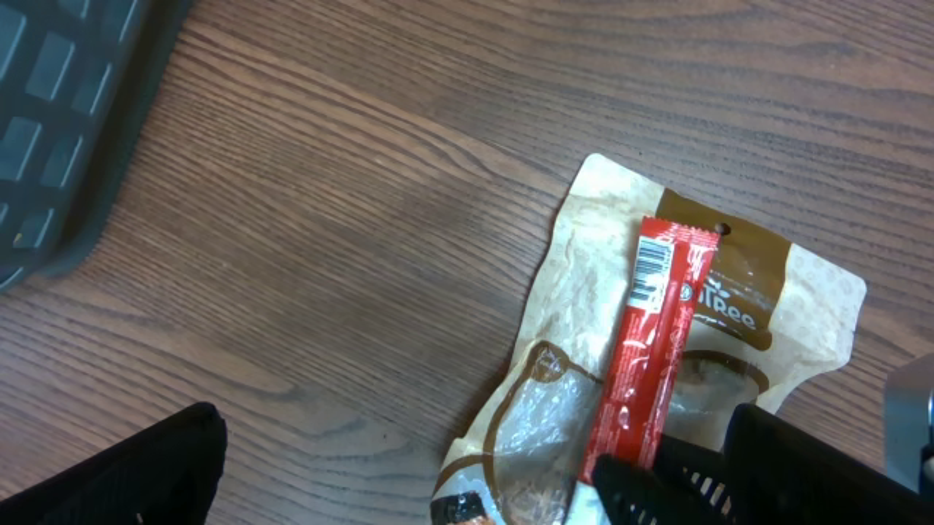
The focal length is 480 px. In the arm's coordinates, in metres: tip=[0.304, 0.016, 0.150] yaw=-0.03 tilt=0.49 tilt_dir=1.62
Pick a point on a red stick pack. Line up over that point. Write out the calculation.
Red stick pack: at (676, 250)
Spot straight below the gripper: (480, 337)
Offset right in the image ≈ 0.091 m
Offset up in the image ≈ 0.046 m
Image right, in the arm's axes = (cos(yaw), sin(yaw)) = (cos(-0.03), sin(-0.03)) = (1.000, -0.030)
Image up, in the arm's axes = (-sin(yaw), cos(yaw)) = (0.030, 1.000)
Move = offset right × image right + offset up × image up = 0.091 × (1.000, -0.030) + 0.046 × (0.030, 1.000) = (0.092, 0.043) m
Goal = tip + move = (0.304, 0.016) + (0.092, 0.043) = (0.396, 0.059) m
Distance to move = √(0.092² + 0.043²) = 0.102 m
Lined up before moving (within 0.02 m)? 0.102 ≥ 0.02, so no
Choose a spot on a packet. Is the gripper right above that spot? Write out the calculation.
Packet: at (780, 299)
Spot straight below the gripper: (480, 337)
Offset right in the image ≈ 0.146 m
Offset up in the image ≈ 0.022 m
Image right, in the arm's axes = (cos(yaw), sin(yaw)) = (cos(-0.03), sin(-0.03)) = (1.000, -0.030)
Image up, in the arm's axes = (-sin(yaw), cos(yaw)) = (0.030, 1.000)
Move = offset right × image right + offset up × image up = 0.146 × (1.000, -0.030) + 0.022 × (0.030, 1.000) = (0.147, 0.018) m
Goal = tip + move = (0.304, 0.016) + (0.147, 0.018) = (0.451, 0.034) m
Distance to move = √(0.147² + 0.018²) = 0.148 m
Lined up (within 0.02 m)? 0.148 ≥ 0.02, so no
